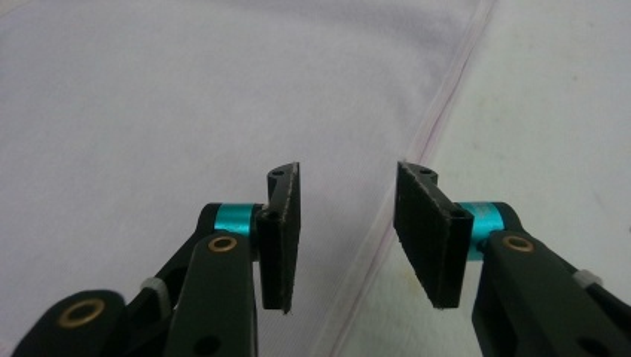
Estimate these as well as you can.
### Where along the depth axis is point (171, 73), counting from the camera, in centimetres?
About 21.6 centimetres.

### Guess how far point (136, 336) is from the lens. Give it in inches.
2.2 inches.

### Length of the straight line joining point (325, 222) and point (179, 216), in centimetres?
Around 7.0 centimetres.

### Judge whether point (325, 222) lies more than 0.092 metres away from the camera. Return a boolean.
True

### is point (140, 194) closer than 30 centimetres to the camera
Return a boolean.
True

